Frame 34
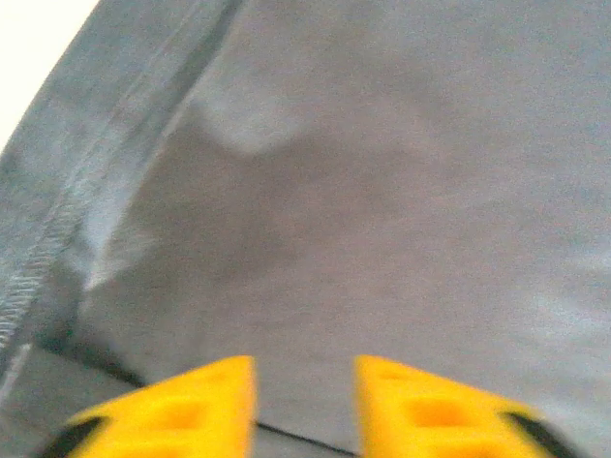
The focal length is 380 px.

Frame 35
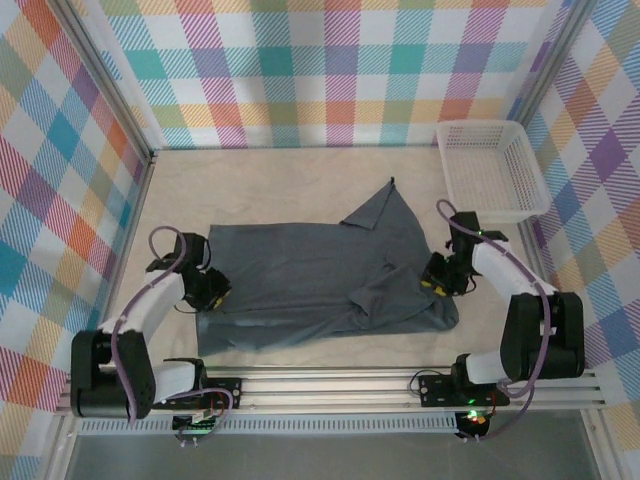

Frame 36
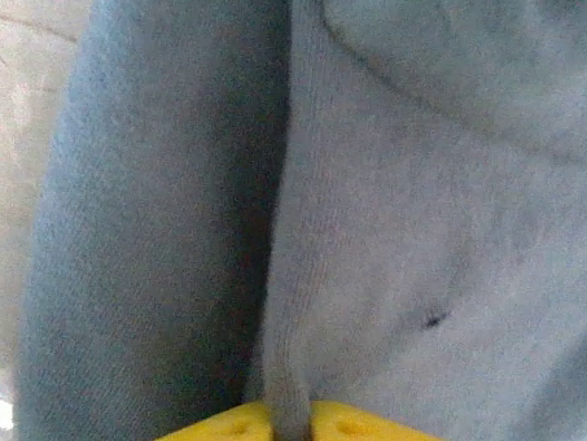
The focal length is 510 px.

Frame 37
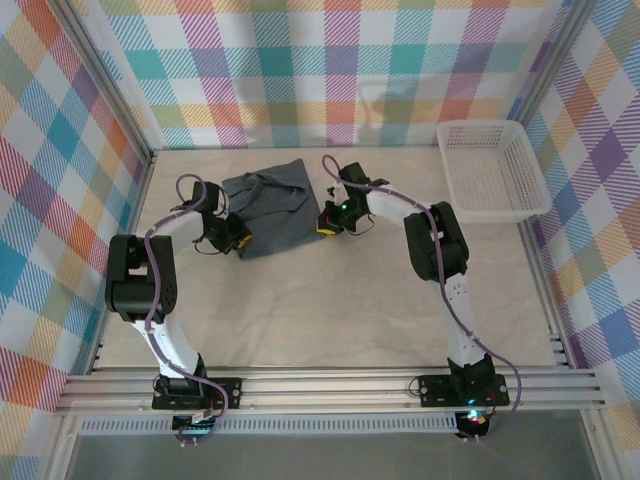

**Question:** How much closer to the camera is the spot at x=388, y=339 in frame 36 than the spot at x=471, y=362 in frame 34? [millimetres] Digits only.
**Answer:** 53

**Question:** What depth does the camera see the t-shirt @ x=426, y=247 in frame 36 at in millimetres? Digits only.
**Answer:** 117

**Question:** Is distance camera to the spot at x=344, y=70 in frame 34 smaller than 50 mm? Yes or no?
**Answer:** No.

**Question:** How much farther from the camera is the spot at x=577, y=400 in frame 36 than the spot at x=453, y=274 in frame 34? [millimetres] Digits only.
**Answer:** 31

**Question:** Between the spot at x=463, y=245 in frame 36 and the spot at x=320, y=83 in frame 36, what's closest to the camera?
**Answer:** spot at x=320, y=83 in frame 36

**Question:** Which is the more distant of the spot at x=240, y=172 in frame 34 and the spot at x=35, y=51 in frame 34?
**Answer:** spot at x=240, y=172 in frame 34

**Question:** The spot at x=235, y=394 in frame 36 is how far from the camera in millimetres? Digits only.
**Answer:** 105

